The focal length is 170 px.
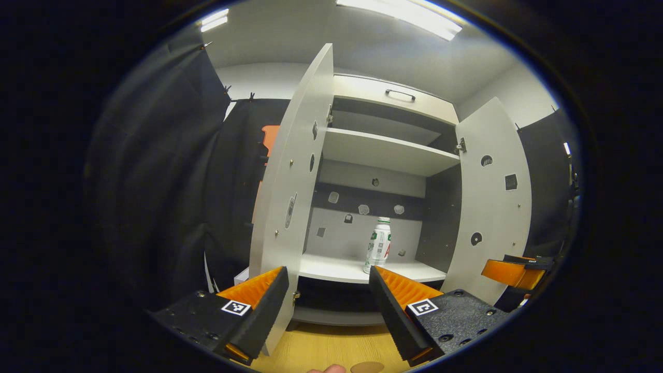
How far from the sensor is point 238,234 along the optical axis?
77.1 centimetres

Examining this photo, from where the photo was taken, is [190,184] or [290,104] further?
[190,184]

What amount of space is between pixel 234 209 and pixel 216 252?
29.3 centimetres

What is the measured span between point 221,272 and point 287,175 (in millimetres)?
901

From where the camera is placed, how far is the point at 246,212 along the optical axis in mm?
789

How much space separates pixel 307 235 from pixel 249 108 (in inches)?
36.85

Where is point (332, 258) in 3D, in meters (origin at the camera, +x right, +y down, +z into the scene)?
(0.010, 0.306, 0.595)

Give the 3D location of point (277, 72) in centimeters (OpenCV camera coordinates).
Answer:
(-43.7, -109.6, 99.1)

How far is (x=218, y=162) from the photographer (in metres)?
0.723

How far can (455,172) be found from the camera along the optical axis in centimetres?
46.4

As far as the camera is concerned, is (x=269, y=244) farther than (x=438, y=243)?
No

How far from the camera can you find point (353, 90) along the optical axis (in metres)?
0.466

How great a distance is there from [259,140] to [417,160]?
2.614ft

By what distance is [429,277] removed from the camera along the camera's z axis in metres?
0.376

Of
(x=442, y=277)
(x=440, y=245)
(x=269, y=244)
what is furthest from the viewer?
(x=440, y=245)

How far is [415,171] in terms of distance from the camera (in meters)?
0.648

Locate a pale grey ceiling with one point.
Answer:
(290, 37)

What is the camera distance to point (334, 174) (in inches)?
27.32

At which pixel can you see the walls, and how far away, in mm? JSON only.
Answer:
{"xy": [259, 80], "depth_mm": 960}
